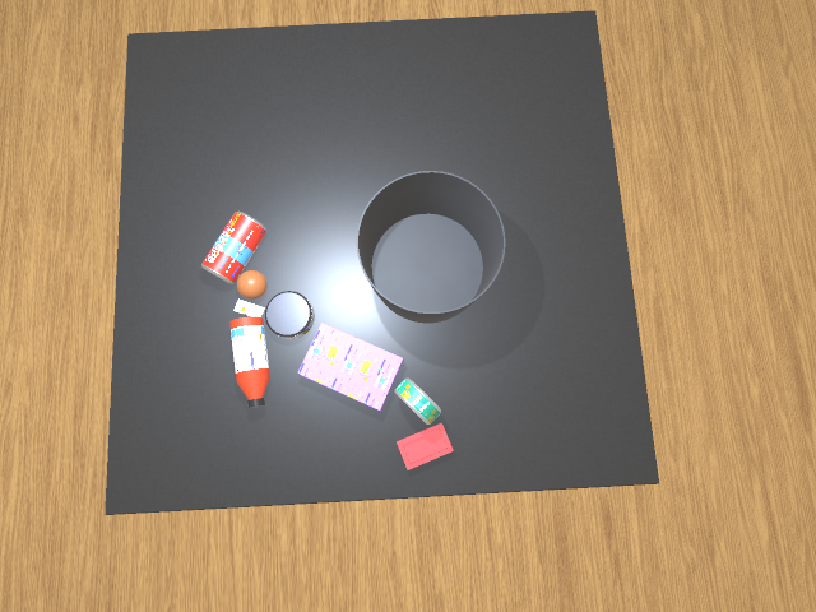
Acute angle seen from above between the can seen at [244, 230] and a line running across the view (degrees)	61
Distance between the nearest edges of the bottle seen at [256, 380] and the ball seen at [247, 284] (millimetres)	38
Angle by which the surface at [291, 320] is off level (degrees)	0
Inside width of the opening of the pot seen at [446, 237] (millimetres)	231
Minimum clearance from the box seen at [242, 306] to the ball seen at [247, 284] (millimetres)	9
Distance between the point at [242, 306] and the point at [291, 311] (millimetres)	100
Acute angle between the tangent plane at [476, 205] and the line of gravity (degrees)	3
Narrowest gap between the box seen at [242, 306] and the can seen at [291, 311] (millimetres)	9
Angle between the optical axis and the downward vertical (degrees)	11
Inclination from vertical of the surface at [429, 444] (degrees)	90
